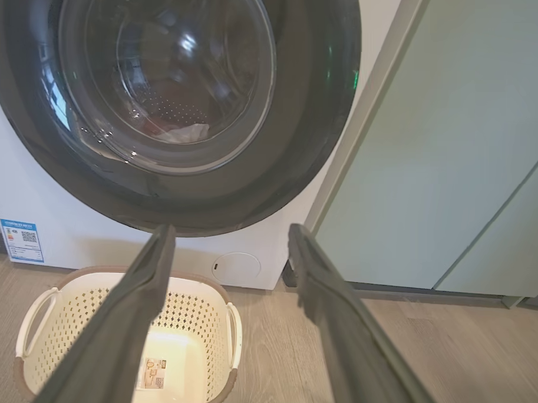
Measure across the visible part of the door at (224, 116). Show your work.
Real size ≈ 47.9 cm
Endpoints: (6, 116), (347, 116)
Apparent size = 347 − 6 = 341 px
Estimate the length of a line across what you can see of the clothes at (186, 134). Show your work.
Real size ≈ 8.1 cm
Endpoints: (162, 141), (208, 129)
Apparent size = √((208 − 162)² + (141 − 129)²) = 48 px
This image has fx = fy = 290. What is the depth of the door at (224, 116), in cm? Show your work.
Depth = focal length × real size ÷ apparent size = 290 × 47.9 ÷ 341 = 40.7 cm
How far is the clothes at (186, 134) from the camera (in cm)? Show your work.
Depth = focal length × real size ÷ apparent size = 290 × 8.1 ÷ 48 = 48.9 cm
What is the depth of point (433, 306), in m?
0.871
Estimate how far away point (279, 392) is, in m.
0.552
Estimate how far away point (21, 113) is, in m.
0.418
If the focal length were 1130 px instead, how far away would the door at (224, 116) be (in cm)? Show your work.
Depth = focal length × real size ÷ apparent size = 1130 × 47.9 ÷ 341 = 158.7 cm
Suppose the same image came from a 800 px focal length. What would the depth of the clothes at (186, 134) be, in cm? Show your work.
Depth = focal length × real size ÷ apparent size = 800 × 8.1 ÷ 48 = 135.0 cm
